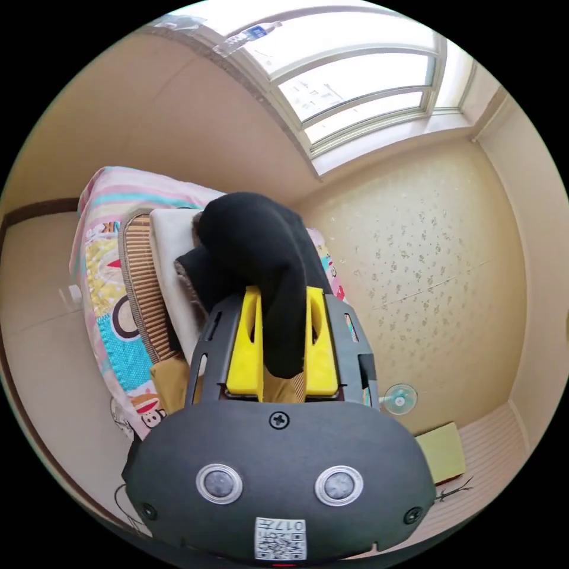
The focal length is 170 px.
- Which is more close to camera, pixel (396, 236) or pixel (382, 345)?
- pixel (396, 236)
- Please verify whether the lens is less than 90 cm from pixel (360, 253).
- no
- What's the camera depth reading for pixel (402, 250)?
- 153 cm
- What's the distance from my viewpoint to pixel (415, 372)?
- 171 cm
